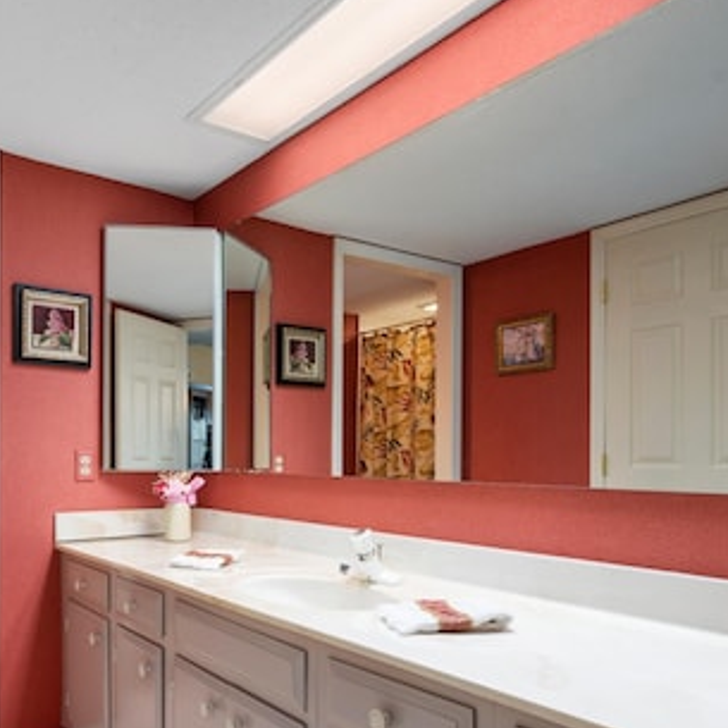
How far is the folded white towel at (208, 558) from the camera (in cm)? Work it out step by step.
Endpoints: (170, 559), (237, 559)
Actual size ~ 21.6 cm
Size in the image = 237 - 170 = 67 px
Focal length ~ 640 px
Distance = focal length * actual size / size in the image = 640 * 21.6 / 67 = 206.3 cm
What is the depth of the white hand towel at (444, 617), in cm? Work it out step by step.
Endpoints: (380, 619), (510, 615)
Actual size ~ 26.5 cm
Size in the image = sqrt((510 - 380)**2 + (619 - 615)**2) = 130 px
Distance = focal length * actual size / size in the image = 640 * 26.5 / 130 = 130.5 cm
